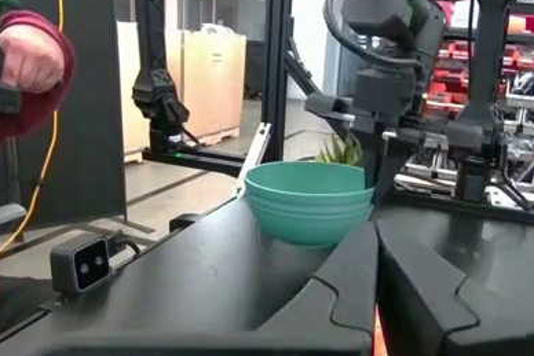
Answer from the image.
From the tips of the fingers, how far forward along the approach axis is the bowl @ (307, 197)? Use cm. Reply in plain English. -> The approach depth from the fingertips to the bowl is about 28.1 cm.
Does the end effector have to travel left to line up with the bowl? -> Yep
